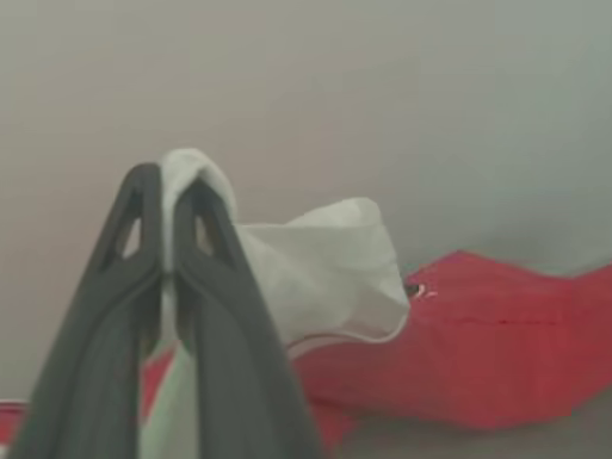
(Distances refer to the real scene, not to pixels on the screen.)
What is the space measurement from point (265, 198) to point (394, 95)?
121mm

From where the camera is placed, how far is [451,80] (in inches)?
18.04

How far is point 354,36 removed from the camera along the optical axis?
1.293 ft

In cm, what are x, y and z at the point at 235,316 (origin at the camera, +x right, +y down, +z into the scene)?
(-0.9, 1.1, 7.6)

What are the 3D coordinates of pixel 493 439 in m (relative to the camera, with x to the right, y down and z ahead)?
(0.093, 0.105, 0.339)

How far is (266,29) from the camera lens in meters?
0.358

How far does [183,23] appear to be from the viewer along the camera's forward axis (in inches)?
12.93

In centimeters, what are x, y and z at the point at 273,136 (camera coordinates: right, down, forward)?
(-2.2, -6.6, 41.4)

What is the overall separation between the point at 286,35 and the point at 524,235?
35.3cm

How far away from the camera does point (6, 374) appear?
1.367 ft

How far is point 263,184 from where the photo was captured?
43.2 centimetres

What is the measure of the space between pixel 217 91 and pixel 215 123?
2.4 centimetres

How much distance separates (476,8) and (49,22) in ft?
0.972

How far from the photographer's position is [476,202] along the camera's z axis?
0.558 m

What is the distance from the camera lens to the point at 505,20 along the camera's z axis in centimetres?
44.6

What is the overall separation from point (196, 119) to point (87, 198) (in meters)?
0.089

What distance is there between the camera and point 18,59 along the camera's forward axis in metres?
0.294
